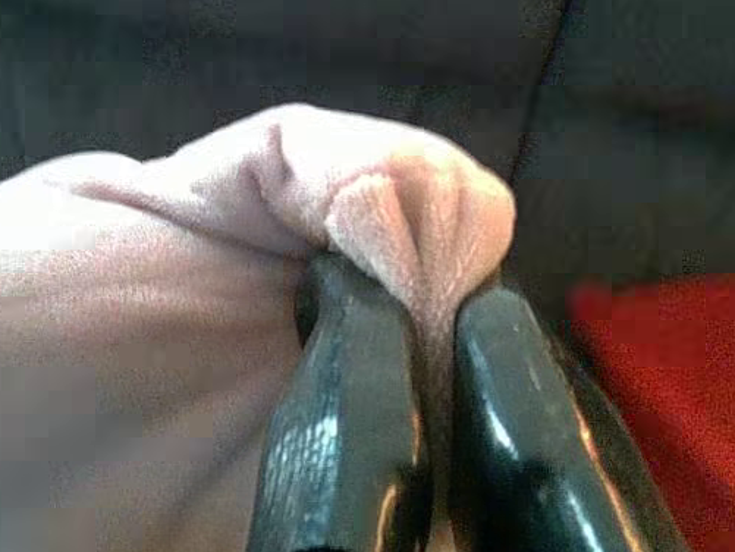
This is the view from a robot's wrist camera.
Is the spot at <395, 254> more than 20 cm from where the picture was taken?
No
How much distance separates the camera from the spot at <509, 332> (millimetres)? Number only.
67
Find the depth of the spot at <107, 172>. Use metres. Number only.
0.103
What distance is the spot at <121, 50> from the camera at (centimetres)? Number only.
40.0
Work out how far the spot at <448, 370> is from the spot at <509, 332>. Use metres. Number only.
0.009
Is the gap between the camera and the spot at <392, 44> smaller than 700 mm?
Yes
